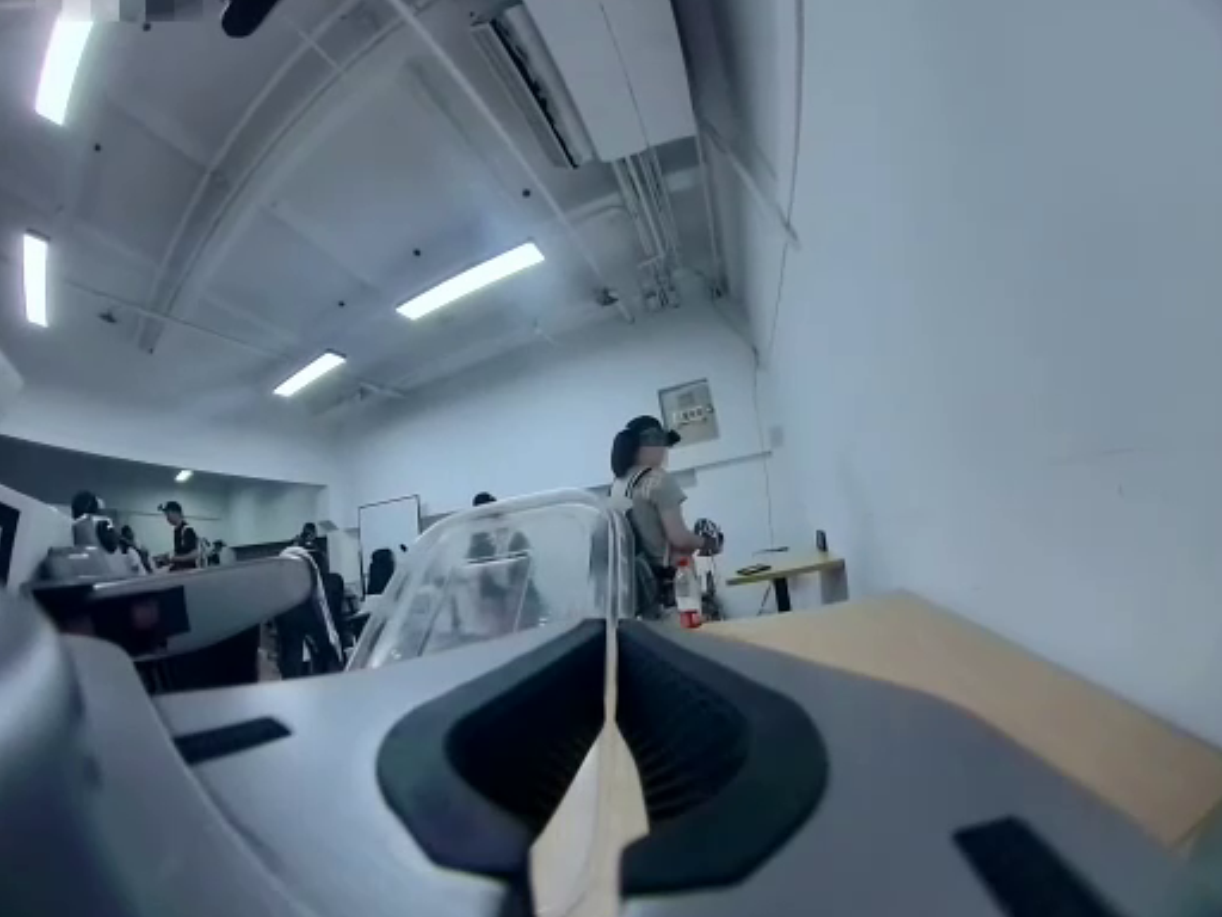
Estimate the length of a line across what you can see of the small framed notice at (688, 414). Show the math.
Real size ≈ 52.8 cm
Opposite edges: (682, 384), (694, 443)
Size in the image = √((694 - 682)² + (443 - 384)²) = 60 px
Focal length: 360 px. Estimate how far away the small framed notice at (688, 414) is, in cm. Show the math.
Distance from the camera = focal length × real size / size in the image = 360 × 52.8 / 60 = 316.8 cm
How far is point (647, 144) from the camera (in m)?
1.515
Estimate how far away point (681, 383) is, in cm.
314.9
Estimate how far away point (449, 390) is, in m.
3.924
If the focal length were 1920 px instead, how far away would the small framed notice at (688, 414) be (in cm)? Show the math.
Distance from the camera = focal length × real size / size in the image = 1920 × 52.8 / 60 = 1689.6 cm
